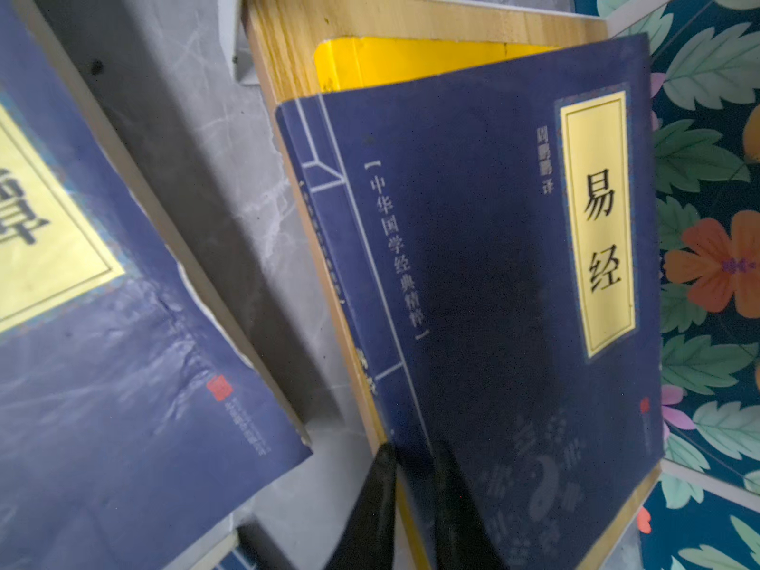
So in this shot, is the pale yellow label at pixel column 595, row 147 right or left of the navy book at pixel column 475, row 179?
right
Hey, if I nudge the gripper 5 centimeters forward, are the fingertips going to end up short of the navy book?
no
fingertips past the pale yellow label after moving the gripper 20 centimeters forward?
yes
